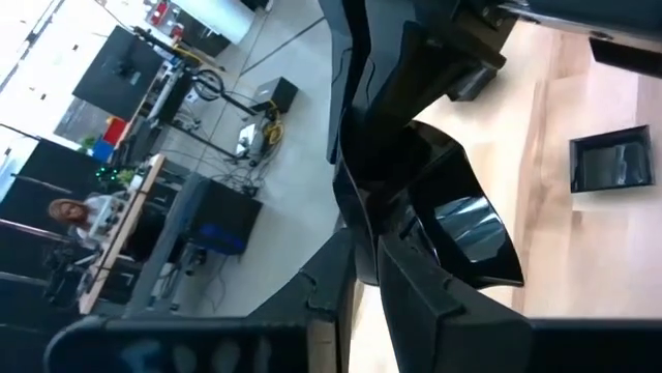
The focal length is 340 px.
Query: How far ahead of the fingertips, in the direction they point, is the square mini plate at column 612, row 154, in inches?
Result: Around 8.6 in
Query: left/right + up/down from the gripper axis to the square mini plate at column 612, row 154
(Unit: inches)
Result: Right 10.2 in, down 0.9 in
